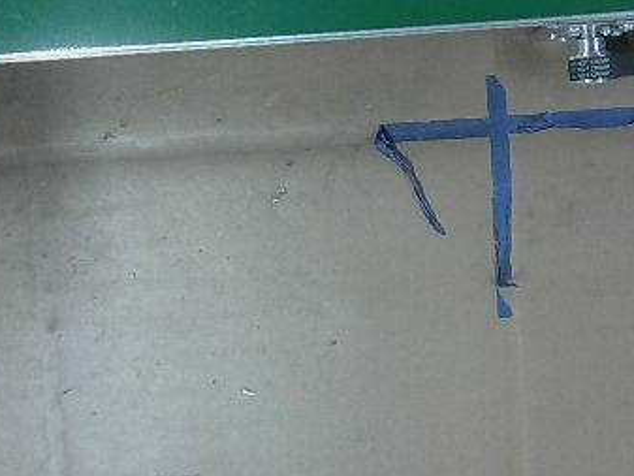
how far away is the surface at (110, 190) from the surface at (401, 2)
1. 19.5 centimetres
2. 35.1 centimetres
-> 1
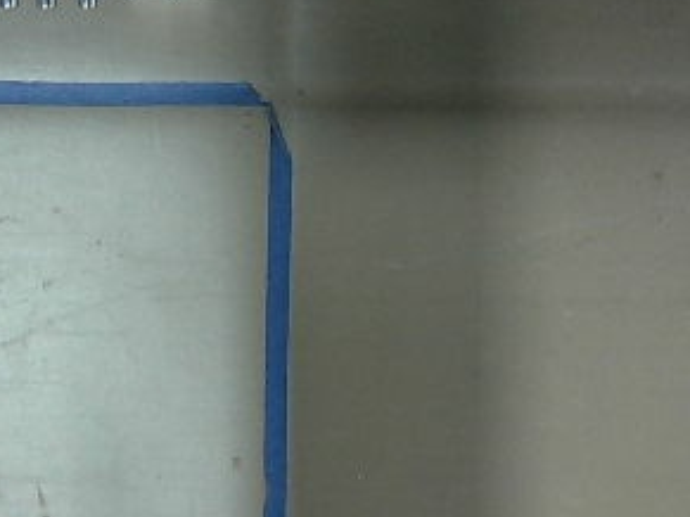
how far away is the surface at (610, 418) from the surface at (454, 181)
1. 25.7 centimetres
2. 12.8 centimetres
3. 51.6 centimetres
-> 2
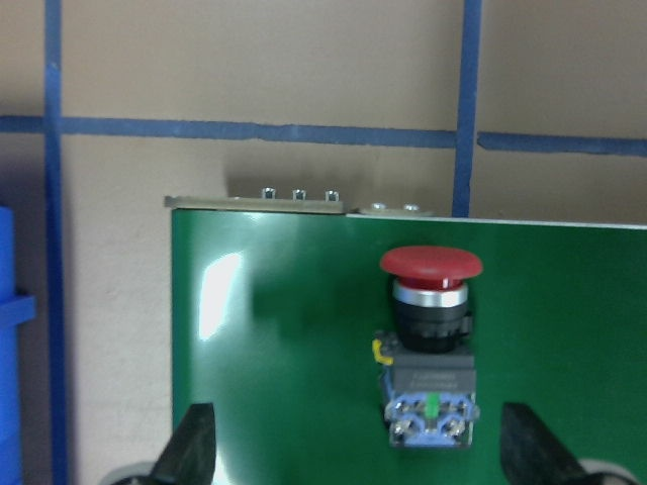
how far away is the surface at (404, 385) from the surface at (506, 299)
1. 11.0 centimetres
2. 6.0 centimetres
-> 2
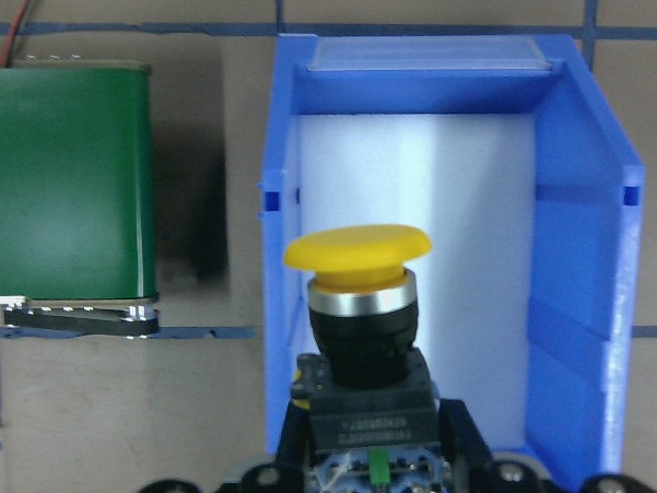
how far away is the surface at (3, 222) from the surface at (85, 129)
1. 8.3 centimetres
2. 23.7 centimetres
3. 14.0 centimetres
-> 1
